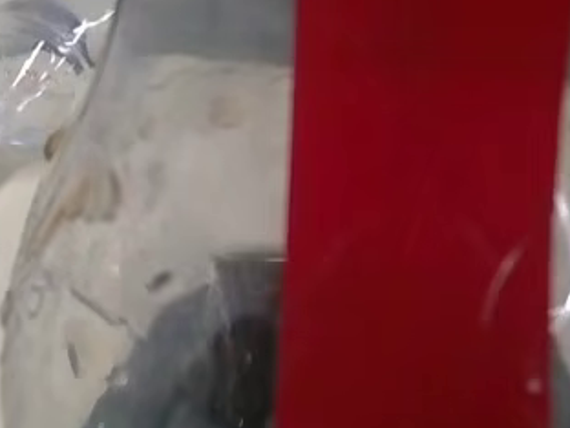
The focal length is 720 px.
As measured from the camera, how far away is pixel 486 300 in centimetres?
8.9

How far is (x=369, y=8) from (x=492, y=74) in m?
0.04

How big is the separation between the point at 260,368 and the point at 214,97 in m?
0.09

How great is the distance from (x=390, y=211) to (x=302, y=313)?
0.02 meters

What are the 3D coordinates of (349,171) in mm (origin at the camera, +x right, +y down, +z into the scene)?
(8, -5, 93)

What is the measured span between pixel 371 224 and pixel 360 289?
12mm

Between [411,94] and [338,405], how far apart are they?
0.05 metres

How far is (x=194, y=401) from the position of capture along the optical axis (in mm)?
71

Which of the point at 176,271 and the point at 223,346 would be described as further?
the point at 176,271

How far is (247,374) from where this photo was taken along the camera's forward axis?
7.3cm

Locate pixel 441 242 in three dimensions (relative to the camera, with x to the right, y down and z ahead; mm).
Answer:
(19, 4, 91)

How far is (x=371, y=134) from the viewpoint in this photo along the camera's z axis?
9.9cm

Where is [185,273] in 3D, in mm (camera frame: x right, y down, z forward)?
(-15, 9, 108)

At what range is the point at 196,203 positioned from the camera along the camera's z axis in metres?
0.14

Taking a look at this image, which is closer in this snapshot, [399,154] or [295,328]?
[295,328]

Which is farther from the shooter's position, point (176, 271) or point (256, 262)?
point (176, 271)

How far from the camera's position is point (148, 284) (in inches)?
4.90

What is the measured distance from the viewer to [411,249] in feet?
0.29

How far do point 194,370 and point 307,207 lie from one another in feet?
0.09

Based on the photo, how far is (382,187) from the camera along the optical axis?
9.3cm

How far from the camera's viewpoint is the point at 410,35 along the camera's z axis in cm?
10.2
